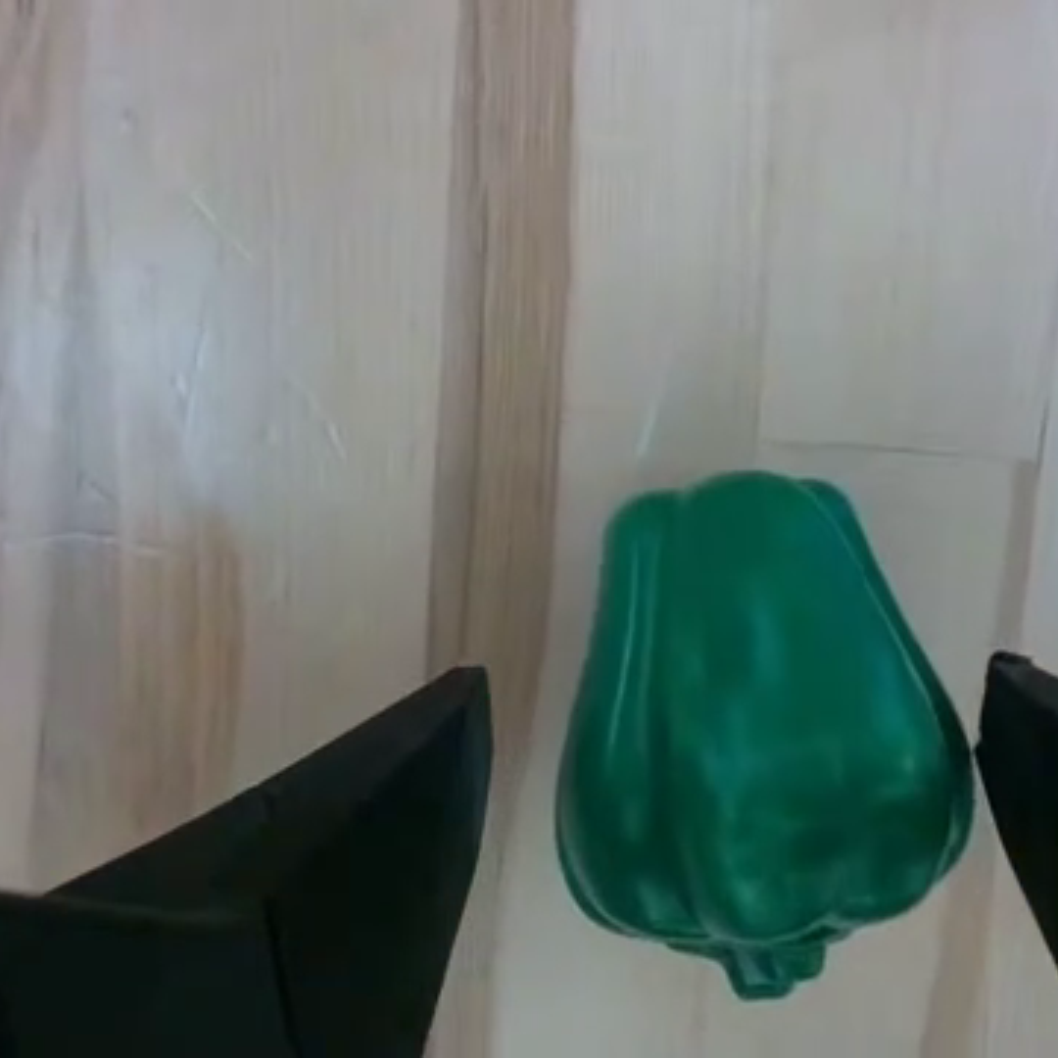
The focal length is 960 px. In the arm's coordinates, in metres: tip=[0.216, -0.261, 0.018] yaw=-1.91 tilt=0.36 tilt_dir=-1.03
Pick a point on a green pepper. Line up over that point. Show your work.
Green pepper: pixel (762, 730)
Where the gripper would land: (729, 705)
Gap right in the picture ≈ 0.000 m
Gap up in the picture ≈ 0.001 m
Picture right, in the arm's axes = (cos(yaw), sin(yaw)) = (cos(-1.91), sin(-1.91)) = (-0.333, -0.943)
Picture up, in the arm's axes = (-sin(yaw), cos(yaw)) = (0.943, -0.333)
Move = gap right · picture right + gap up · picture up = 0.000 · (-0.333, -0.943) + 0.001 · (0.943, -0.333) = (0.001, 0.000) m
Goal = tip + move = (0.216, -0.261) + (0.001, 0.000) = (0.217, -0.261) m
Length of the move = √(0.001² + 0.000²) = 0.001 m
Lined up before moving (within 0.02 m)? 0.001 < 0.02, so yes
